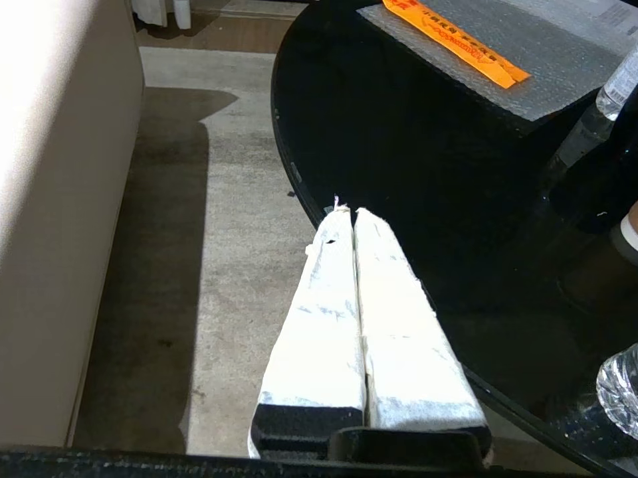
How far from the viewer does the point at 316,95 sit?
49.2 centimetres

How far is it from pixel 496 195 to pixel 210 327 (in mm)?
530

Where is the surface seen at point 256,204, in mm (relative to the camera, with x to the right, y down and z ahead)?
(-137, -74, 941)

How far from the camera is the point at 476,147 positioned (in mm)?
477

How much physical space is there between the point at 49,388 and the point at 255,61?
1.093 metres

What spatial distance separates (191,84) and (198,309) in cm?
69.2

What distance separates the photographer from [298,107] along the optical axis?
47.6 cm

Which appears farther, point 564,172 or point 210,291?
point 210,291

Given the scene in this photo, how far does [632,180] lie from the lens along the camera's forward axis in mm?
475

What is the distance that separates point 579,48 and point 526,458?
2.107ft

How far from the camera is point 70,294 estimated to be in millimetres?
484

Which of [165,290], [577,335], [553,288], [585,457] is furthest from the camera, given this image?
[165,290]

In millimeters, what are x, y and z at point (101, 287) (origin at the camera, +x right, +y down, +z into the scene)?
(-305, 69, 591)

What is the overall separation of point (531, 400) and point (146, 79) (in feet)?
3.917

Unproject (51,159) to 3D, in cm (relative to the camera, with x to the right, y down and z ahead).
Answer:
(-27.6, -8.2, 43.5)

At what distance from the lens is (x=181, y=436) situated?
64.6 cm

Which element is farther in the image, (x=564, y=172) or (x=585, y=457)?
(x=564, y=172)

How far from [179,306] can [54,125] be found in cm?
40.9

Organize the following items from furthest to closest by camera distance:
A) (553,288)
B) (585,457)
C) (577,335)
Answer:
1. (553,288)
2. (577,335)
3. (585,457)

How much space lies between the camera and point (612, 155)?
0.497 m

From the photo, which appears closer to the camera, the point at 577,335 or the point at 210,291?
the point at 577,335

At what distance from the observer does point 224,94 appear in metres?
1.162

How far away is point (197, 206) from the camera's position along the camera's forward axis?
917 mm
